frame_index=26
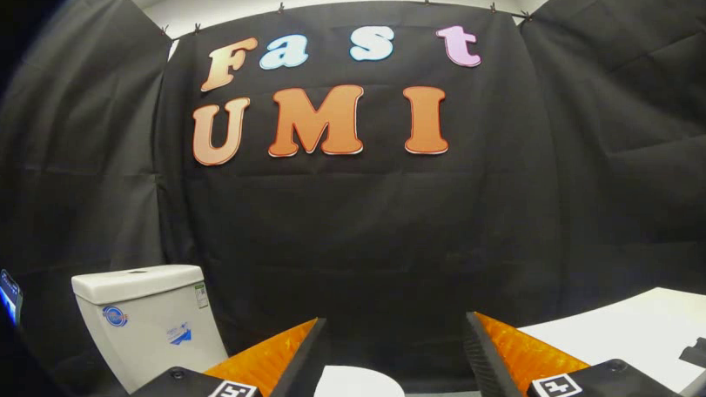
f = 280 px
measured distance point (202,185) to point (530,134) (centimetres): 163.3
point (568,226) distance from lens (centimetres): 99.4
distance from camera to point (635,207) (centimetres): 63.5
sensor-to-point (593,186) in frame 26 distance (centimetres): 86.1
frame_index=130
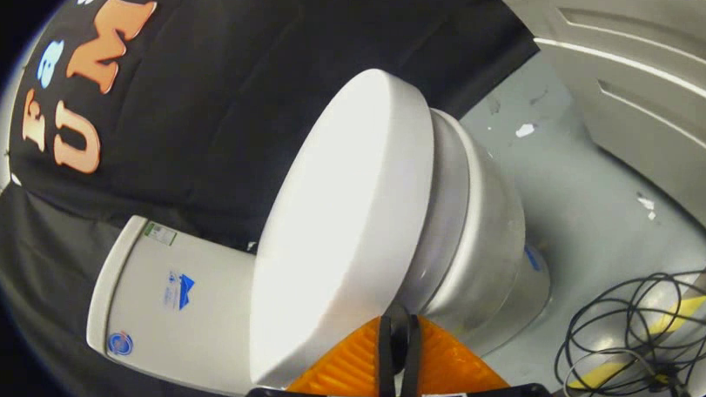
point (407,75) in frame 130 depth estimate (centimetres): 96.4
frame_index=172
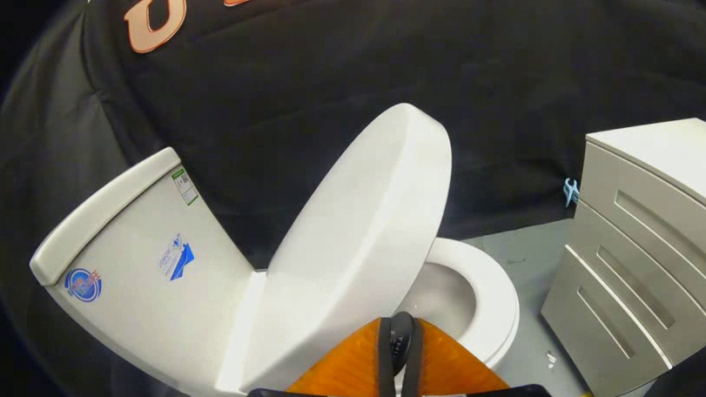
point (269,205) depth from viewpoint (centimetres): 123.1
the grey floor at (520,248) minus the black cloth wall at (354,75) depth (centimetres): 14.0
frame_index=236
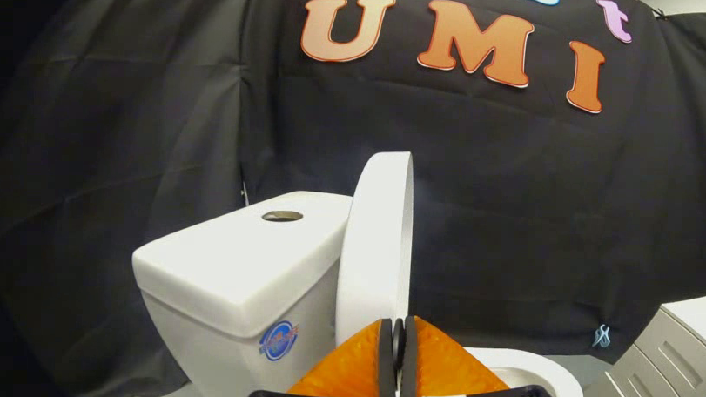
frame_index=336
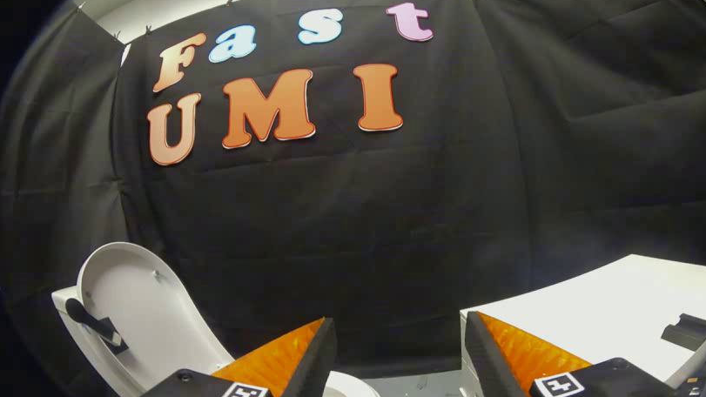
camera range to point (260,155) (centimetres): 116.0
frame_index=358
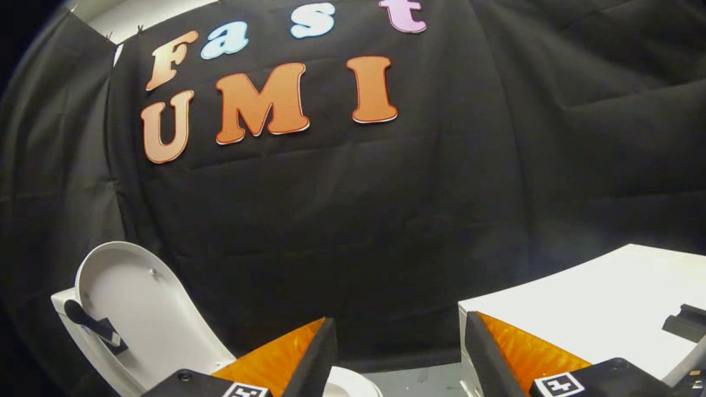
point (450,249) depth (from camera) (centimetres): 116.0
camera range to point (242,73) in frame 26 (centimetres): 128.1
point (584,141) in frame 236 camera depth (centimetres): 80.2
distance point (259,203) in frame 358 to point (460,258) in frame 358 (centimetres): 92.1
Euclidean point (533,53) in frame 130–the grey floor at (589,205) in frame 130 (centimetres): 91.3
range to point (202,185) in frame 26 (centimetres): 129.2
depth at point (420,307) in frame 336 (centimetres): 116.9
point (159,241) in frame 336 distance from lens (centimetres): 124.4
